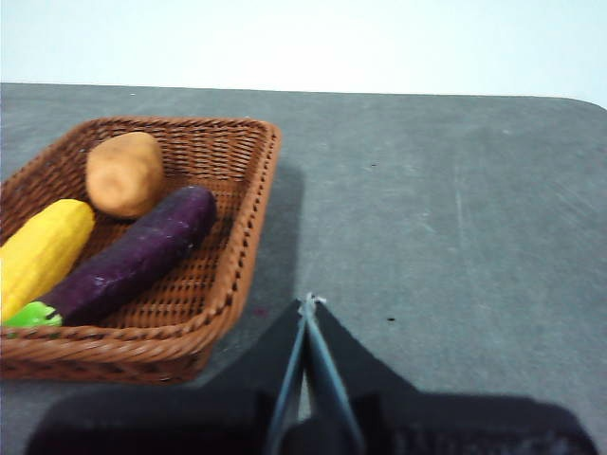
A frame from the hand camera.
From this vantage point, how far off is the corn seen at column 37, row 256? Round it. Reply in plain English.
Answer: The corn seen at column 37, row 256 sits about 26 centimetres away.
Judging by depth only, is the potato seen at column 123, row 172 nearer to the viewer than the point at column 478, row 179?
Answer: yep
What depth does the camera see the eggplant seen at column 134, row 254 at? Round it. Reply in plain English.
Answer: Approximately 27 centimetres.
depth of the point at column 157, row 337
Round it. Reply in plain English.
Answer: Estimated at 19 centimetres.
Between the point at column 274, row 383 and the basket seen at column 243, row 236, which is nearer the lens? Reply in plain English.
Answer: Going with the point at column 274, row 383.
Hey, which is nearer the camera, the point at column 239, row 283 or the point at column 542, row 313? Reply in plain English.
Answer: Looks like the point at column 239, row 283.
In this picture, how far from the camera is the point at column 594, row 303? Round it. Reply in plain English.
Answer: The camera is 31 centimetres from the point at column 594, row 303.
